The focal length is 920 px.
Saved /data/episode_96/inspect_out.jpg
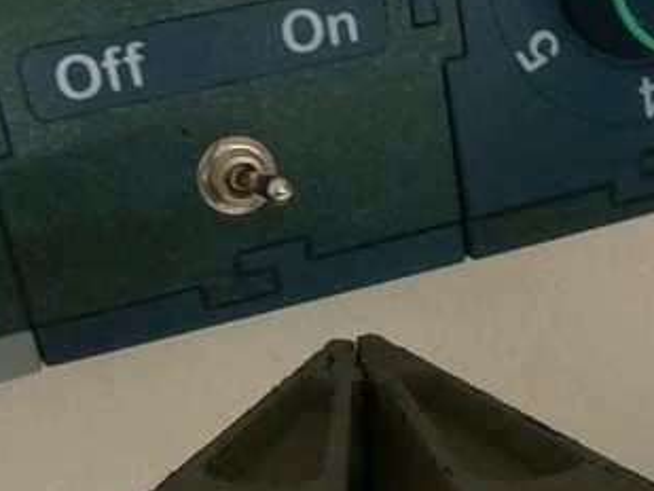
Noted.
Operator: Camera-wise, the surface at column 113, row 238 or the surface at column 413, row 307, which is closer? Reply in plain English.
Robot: Of the surface at column 113, row 238 and the surface at column 413, row 307, the one in front from the camera's view is the surface at column 113, row 238.
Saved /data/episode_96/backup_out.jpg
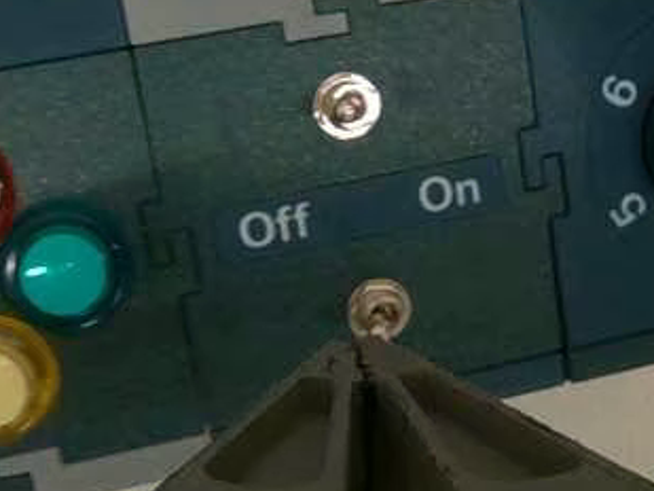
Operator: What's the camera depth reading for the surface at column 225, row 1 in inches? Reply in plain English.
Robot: The surface at column 225, row 1 has a depth from the camera of 8.5 inches.
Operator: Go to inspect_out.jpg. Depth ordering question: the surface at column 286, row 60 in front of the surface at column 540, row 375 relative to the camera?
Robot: Yes.
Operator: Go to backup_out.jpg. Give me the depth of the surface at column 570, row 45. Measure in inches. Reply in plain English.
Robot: Looking through the camera, the surface at column 570, row 45 is about 9.3 inches away.
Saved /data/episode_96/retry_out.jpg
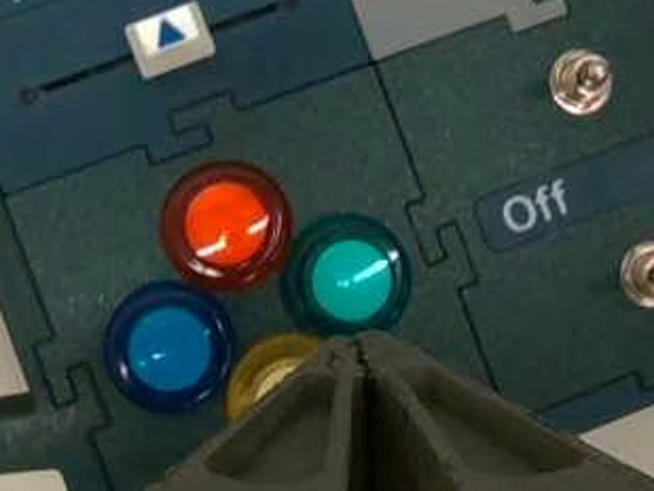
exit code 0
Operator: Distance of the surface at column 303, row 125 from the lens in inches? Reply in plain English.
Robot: Measured from the camera, the surface at column 303, row 125 is 9.0 inches away.
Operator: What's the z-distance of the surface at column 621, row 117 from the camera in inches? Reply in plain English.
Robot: The range from the camera to the surface at column 621, row 117 is 9.4 inches.
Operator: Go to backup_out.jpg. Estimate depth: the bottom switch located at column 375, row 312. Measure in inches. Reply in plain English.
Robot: The bottom switch located at column 375, row 312 is at a depth of 9.4 inches.
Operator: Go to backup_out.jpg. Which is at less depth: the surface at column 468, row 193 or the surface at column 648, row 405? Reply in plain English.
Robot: The surface at column 468, row 193 and the surface at column 648, row 405 differ in depth, and the closer of them is the surface at column 468, row 193.
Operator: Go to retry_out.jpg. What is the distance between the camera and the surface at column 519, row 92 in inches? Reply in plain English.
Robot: The surface at column 519, row 92 sits 9.3 inches from the camera.
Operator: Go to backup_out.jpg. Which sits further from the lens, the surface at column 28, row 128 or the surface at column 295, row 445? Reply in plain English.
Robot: Of the surface at column 295, row 445 and the surface at column 28, row 128, the one with the larger depth is the surface at column 28, row 128.
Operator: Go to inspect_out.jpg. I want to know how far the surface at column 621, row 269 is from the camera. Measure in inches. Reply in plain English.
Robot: The surface at column 621, row 269 sits 13.2 inches from the camera.
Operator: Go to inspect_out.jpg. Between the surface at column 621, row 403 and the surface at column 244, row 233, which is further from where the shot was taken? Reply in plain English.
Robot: For the surface at column 244, row 233 versus the surface at column 621, row 403, the deeper object is the surface at column 621, row 403.
